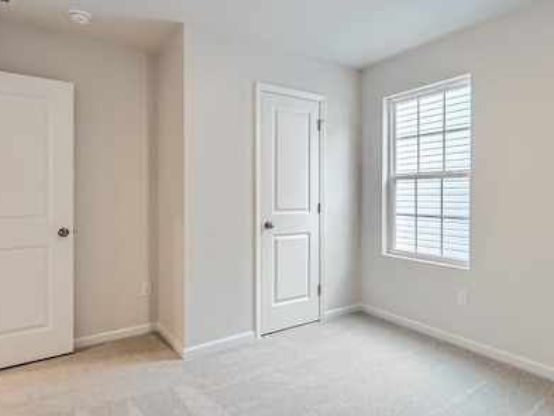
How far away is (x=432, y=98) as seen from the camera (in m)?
3.16

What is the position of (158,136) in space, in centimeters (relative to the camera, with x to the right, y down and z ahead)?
(-98, -61, 344)

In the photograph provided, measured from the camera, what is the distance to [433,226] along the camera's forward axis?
10.4ft

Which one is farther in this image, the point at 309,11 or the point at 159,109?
the point at 159,109

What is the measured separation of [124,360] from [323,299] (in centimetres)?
167

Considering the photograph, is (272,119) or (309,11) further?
(272,119)

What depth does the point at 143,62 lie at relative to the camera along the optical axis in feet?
11.2

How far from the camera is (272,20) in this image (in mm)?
2770

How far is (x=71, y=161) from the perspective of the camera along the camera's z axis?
10.0 ft

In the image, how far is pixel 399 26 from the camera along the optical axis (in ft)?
9.09

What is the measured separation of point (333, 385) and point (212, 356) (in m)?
0.97

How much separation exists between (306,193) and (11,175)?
7.09 ft

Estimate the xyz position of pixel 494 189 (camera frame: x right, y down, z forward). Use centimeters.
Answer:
(155, -13, 265)

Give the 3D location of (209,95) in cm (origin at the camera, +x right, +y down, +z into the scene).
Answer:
(-49, -84, 299)

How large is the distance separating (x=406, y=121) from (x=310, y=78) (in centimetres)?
95

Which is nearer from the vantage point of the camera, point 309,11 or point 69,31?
point 309,11

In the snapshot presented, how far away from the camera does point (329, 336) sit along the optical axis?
10.7ft

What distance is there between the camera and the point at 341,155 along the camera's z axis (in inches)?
146

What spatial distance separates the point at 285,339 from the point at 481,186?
193cm

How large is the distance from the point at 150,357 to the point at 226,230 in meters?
1.06

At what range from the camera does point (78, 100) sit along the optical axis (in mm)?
3196
